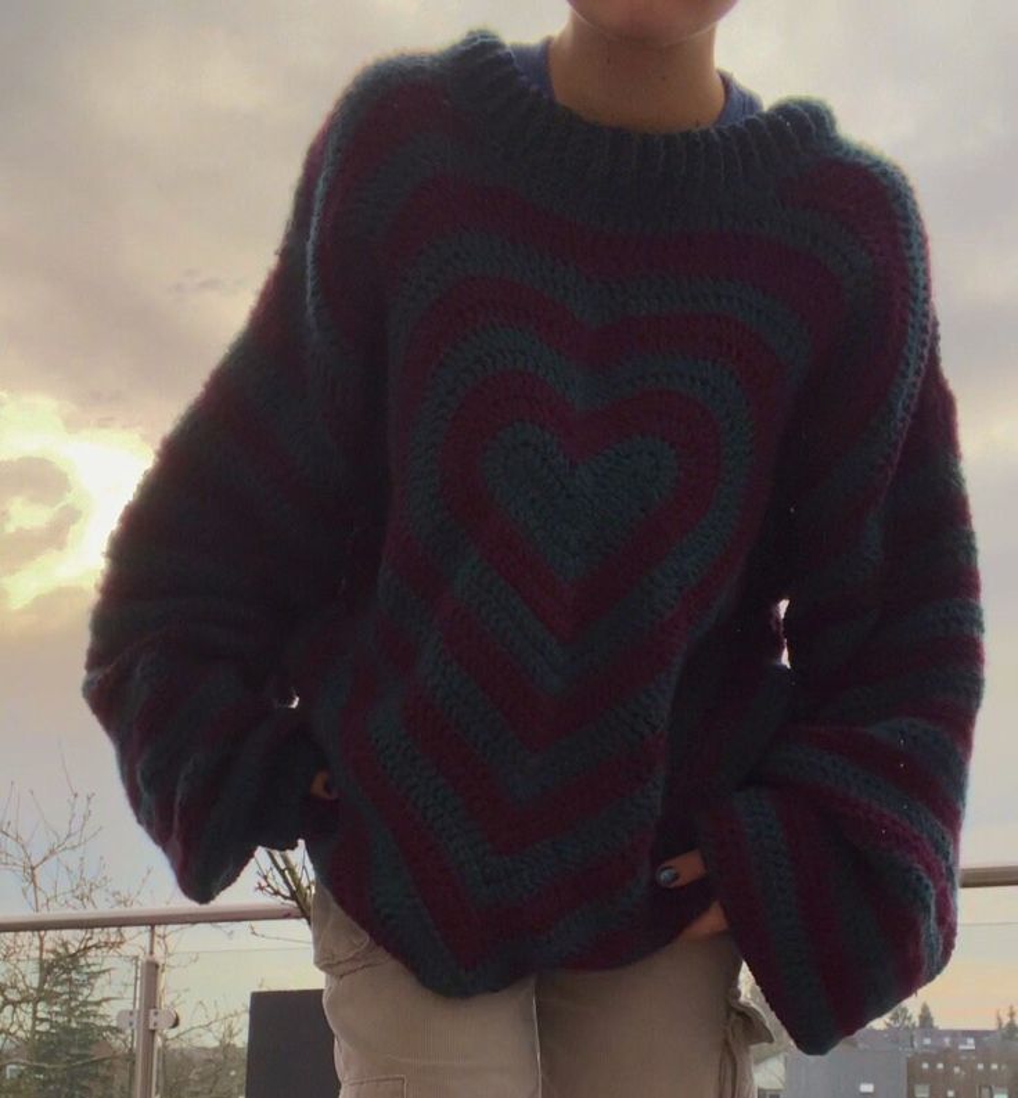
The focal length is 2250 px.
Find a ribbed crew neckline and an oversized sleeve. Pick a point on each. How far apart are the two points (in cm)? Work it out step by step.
Ribbed crew neckline: at (623, 148), depth: about 141.9 cm
Oversized sleeve: at (860, 675), depth: about 146.2 cm
Gap across the image: about 36.9 cm
Depth gap = 146.2 - 141.9 = 4.3 cm
Distance = sqrt(gap across the image^2 + depth gap^2) = sqrt(36.9^2 + 4.3^2) = 37.1 cm
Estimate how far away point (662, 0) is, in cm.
138.2
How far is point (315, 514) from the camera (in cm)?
146.9
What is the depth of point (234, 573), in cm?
146.6
